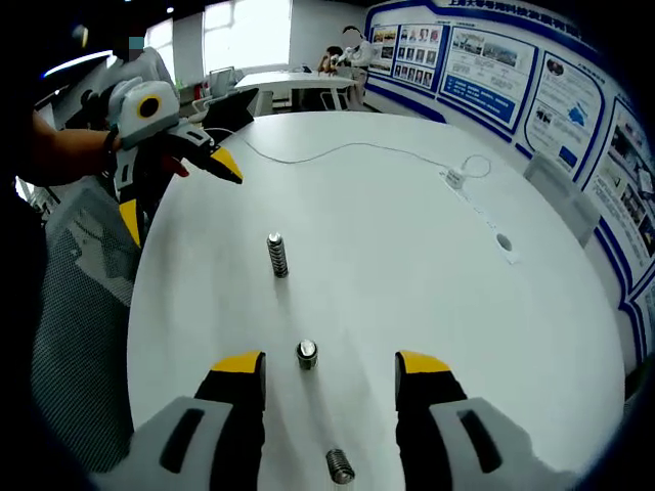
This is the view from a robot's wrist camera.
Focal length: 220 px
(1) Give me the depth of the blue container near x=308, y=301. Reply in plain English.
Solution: I don't see any blue container in this image.
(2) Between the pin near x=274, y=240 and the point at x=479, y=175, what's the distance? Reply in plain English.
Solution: Straight line: 22.7in.
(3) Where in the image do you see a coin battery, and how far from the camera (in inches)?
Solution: I can't answer that: there isn't a coin battery in the photo.
